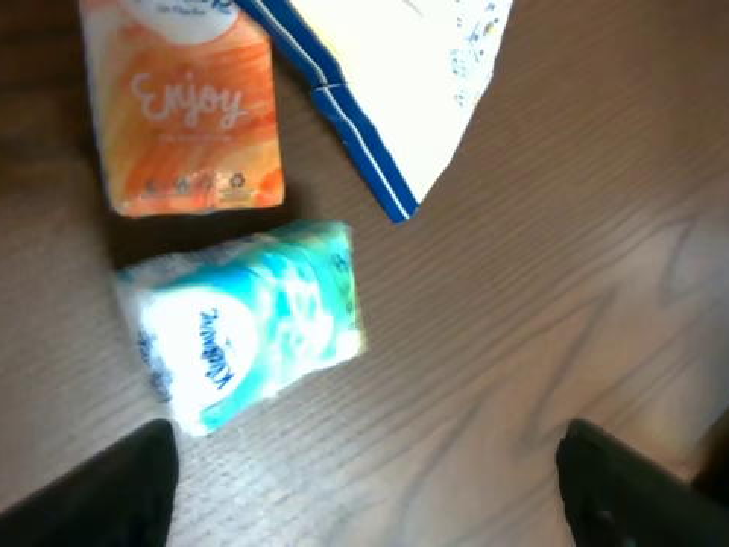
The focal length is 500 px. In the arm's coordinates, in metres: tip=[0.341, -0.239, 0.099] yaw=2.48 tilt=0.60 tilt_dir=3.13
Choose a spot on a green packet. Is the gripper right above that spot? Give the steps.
Green packet: at (243, 312)
Spot straight below the gripper: (261, 364)
Offset right in the picture: about -0.006 m
Offset up in the picture: about 0.017 m
Picture right, in the arm's axes = (cos(yaw), sin(yaw)) = (cos(2.48), sin(2.48)) = (-0.789, 0.614)
Picture up, in the arm's axes = (-sin(yaw), cos(yaw)) = (-0.614, -0.789)
Move = offset right * picture right + offset up * picture up = -0.006 * (-0.789, 0.614) + 0.017 * (-0.614, -0.789) = (-0.006, -0.017) m
Goal = tip + move = (0.341, -0.239) + (-0.006, -0.017) = (0.335, -0.256) m
Length of the move = sqrt((-0.006)^2 + (-0.017)^2) = 0.018 m
Lined up (within 0.02 m)? 0.018 < 0.02, so yes
